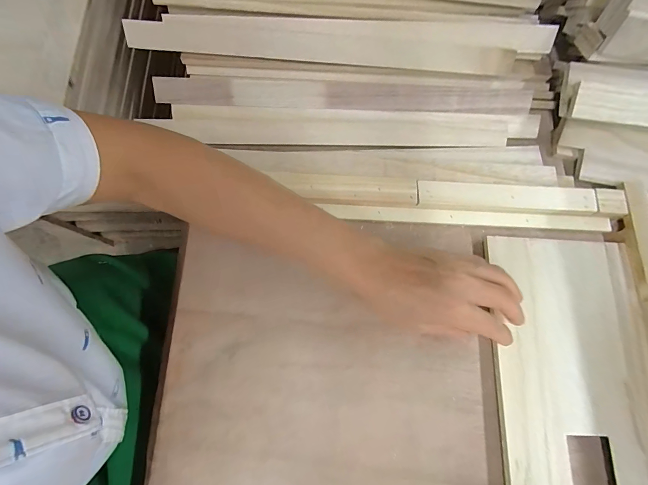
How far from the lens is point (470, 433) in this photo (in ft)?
0.981

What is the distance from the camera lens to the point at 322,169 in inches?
13.50

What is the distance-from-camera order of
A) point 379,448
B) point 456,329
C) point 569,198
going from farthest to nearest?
point 569,198 → point 379,448 → point 456,329

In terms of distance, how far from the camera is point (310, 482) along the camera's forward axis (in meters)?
0.287

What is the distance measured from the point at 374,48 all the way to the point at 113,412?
1.450 ft

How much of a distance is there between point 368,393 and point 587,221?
30.1 centimetres

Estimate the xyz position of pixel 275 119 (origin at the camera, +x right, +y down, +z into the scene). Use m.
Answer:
(-0.055, -0.140, 0.362)

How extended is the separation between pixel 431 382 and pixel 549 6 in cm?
47.0

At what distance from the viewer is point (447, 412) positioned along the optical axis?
303mm

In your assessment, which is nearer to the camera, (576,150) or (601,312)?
(601,312)

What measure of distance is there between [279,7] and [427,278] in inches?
12.90

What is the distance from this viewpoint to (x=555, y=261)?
1.103 feet

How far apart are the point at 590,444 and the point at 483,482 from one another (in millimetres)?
107

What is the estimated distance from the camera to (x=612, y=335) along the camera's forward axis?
0.314 m

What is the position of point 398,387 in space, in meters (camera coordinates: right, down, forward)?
(0.072, 0.140, 0.309)

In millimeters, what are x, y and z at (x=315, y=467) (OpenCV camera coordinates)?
(-8, 205, 290)

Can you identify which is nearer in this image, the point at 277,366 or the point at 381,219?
the point at 277,366

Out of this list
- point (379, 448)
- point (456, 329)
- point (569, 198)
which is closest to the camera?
point (456, 329)

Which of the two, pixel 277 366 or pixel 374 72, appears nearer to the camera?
pixel 277 366

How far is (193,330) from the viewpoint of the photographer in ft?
1.044

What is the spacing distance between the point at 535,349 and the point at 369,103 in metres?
0.311

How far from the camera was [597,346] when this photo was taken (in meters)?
0.312

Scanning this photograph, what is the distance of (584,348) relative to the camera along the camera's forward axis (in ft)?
1.027
